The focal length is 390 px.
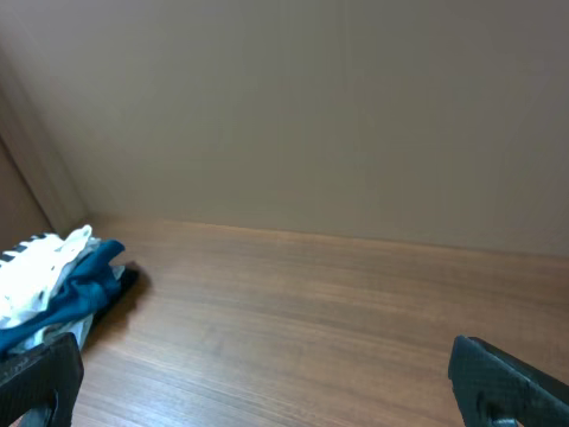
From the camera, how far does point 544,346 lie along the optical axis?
20.28 inches

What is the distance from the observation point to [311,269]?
2.386ft

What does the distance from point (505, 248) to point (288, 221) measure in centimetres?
40.4

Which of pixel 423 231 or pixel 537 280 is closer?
pixel 537 280

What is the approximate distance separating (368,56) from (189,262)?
1.745 feet

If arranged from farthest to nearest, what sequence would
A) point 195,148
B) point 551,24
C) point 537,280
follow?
point 195,148 > point 537,280 > point 551,24

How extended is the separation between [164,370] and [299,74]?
51.3 centimetres

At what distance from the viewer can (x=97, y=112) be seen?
33.30 inches

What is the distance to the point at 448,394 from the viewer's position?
485 mm

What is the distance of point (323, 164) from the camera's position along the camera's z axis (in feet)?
2.305

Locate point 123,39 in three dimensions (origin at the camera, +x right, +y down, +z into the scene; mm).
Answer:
(-299, -323, 702)

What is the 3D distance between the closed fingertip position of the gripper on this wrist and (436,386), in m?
0.485

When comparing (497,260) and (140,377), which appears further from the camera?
(497,260)

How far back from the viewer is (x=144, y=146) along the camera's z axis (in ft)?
2.811

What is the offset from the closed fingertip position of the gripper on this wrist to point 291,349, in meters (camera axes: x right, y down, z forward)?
(0.012, 0.172, 0.490)

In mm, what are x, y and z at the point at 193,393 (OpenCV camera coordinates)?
(-131, 259, 549)

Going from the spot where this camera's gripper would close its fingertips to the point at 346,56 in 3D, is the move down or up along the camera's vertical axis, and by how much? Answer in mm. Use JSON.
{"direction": "up", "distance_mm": 267}

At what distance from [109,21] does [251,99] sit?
0.304m

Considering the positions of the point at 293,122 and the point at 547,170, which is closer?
the point at 547,170

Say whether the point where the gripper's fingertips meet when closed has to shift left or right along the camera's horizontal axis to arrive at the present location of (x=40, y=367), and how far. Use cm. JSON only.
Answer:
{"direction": "left", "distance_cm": 4.7}

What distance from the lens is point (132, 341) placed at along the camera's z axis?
65.7 cm

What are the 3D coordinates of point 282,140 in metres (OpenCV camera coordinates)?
(-0.004, -0.134, 0.705)

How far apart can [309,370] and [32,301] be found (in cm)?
46.6

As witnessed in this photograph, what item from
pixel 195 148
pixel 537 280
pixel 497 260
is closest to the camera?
pixel 537 280

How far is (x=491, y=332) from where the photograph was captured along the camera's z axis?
0.546 m

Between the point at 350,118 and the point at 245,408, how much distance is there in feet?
1.512

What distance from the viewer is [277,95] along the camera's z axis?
25.66 inches
